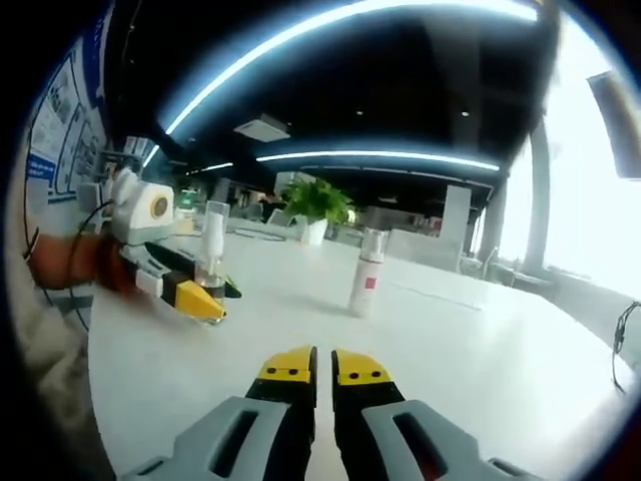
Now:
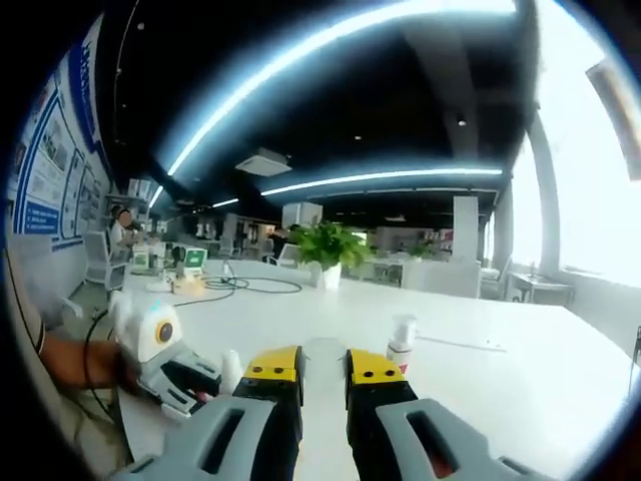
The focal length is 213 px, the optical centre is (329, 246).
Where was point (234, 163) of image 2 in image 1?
[233, 126]
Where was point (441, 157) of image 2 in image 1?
[440, 145]
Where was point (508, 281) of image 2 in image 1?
[490, 271]
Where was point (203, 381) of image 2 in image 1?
[181, 261]
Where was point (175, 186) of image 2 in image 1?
[171, 146]
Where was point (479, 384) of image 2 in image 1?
[450, 324]
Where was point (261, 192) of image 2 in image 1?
[257, 158]
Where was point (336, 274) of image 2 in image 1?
[320, 230]
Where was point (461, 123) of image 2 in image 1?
[464, 114]
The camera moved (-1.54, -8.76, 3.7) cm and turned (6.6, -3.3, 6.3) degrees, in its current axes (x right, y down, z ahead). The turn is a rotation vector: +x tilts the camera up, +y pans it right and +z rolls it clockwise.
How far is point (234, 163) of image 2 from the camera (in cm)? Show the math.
Match in image 1: (233, 126)
Lens distortion: too large to triangulate
Depth by eye ~ 376.6 cm
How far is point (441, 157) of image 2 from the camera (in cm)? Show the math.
Match in image 1: (440, 145)
Lens distortion: too large to triangulate
Depth by eye ~ 296.3 cm
